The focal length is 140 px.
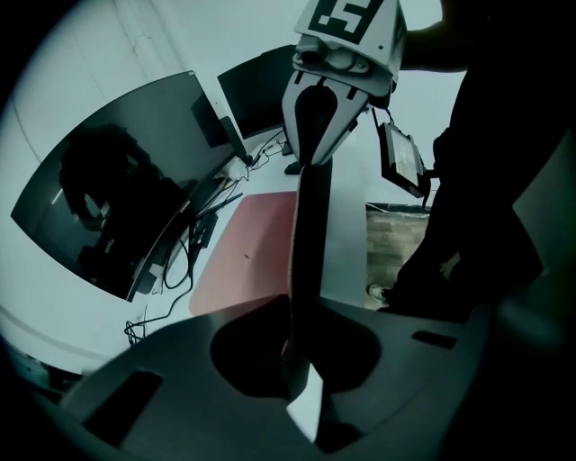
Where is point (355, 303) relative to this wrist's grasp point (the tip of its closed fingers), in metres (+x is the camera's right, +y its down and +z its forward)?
(0.103, 0.068, 0.085)

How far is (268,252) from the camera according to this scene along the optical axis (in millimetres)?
300

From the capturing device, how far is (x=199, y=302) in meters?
0.269

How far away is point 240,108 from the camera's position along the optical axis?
45.4cm

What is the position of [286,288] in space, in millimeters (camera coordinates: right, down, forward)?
(-4, 109, 243)

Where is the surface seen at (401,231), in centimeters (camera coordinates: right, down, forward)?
(95.3, 1.0, 95.2)

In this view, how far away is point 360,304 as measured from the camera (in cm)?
19.2

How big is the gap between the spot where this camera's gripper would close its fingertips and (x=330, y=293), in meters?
0.137

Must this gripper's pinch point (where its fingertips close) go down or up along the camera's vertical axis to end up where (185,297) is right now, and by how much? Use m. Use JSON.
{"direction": "down", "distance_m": 0.124}

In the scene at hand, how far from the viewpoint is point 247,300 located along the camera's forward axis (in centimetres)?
24.6

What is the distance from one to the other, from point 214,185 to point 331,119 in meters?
0.558

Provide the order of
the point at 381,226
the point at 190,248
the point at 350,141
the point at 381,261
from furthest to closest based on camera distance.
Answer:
the point at 381,226
the point at 381,261
the point at 350,141
the point at 190,248

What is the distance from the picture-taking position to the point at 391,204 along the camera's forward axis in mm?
1020

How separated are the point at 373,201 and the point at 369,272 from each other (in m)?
0.606

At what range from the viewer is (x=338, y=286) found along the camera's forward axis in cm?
22.0

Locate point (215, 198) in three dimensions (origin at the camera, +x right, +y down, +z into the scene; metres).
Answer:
(-0.300, -0.132, 0.507)

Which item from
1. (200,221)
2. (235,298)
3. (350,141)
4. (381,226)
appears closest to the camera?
(235,298)

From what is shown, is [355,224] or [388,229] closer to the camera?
[355,224]

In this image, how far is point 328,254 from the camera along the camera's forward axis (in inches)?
10.21

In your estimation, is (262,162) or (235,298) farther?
(262,162)

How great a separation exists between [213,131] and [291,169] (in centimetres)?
31.5

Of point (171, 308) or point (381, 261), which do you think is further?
point (381, 261)

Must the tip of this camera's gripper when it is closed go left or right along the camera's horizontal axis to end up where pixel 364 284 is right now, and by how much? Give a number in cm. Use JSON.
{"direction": "right", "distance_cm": 12.4}

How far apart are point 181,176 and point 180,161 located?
1.80 inches

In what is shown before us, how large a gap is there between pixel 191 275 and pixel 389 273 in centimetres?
113.0

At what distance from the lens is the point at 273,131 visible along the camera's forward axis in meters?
0.752

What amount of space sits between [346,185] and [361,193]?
4.7 cm
